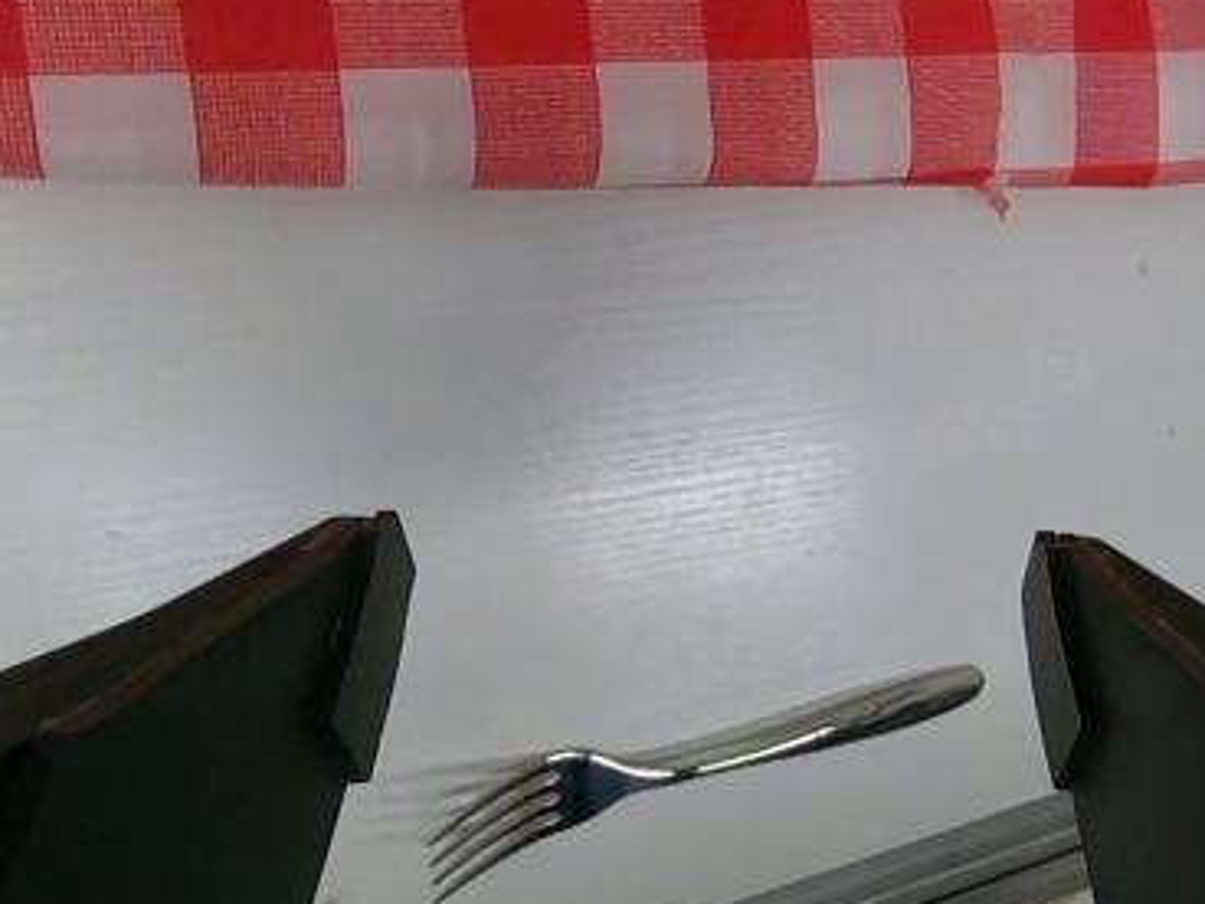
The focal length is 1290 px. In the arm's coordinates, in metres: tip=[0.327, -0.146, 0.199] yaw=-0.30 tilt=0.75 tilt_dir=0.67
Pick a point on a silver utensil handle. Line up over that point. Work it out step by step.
Silver utensil handle: at (885, 709)
Spot straight below the gripper: (374, 286)
Offset right in the image ≈ 0.154 m
Offset up in the image ≈ -0.155 m
Image right, in the arm's axes = (cos(yaw), sin(yaw)) = (cos(-0.30), sin(-0.30)) = (0.955, -0.296)
Image up, in the arm's axes = (-sin(yaw), cos(yaw)) = (0.296, 0.955)
Move = offset right · image right + offset up · image up = 0.154 · (0.955, -0.296) + (-0.155) · (0.296, 0.955) = (0.101, -0.194) m
Target = tip + move = (0.327, -0.146) + (0.101, -0.194) = (0.428, -0.340) m
Distance to move = √(0.101² + (-0.194)²) = 0.219 m
Already lined up (within 0.02 m)? 0.219 ≥ 0.02, so no
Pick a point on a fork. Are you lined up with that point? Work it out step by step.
Fork: at (558, 791)
Spot straight below the gripper: (374, 286)
Offset right in the image ≈ 0.041 m
Offset up in the image ≈ -0.154 m
Image right, in the arm's axes = (cos(yaw), sin(yaw)) = (cos(-0.30), sin(-0.30)) = (0.955, -0.296)
Image up, in the arm's axes = (-sin(yaw), cos(yaw)) = (0.296, 0.955)
Move = offset right · image right + offset up · image up = 0.041 · (0.955, -0.296) + (-0.154) · (0.296, 0.955) = (-0.006, -0.159) m
Target = tip + move = (0.327, -0.146) + (-0.006, -0.159) = (0.321, -0.305) m
Distance to move = √((-0.006)² + (-0.159)²) = 0.159 m
Lined up (within 0.02 m)? 0.159 ≥ 0.02, so no
